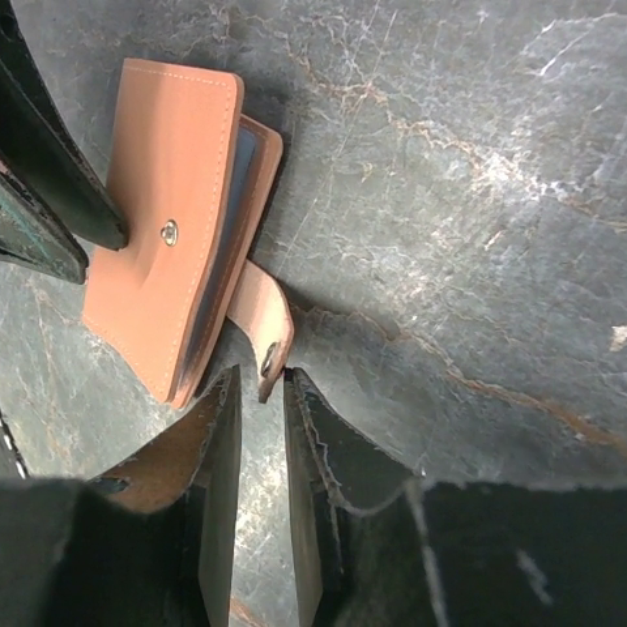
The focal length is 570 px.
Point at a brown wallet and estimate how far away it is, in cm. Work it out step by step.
Location: (195, 160)
Opposite edges: (175, 407), (225, 73)
Span in pixels = √((225 − 175)² + (407 − 73)²) = 338 px
Real span ≈ 11.0 cm
Depth = focal length × real span ÷ span in pixels = 570 × 11.0 ÷ 338 = 18.6 cm
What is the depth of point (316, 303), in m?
0.166
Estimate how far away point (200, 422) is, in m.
0.103
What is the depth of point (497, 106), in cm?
12.6
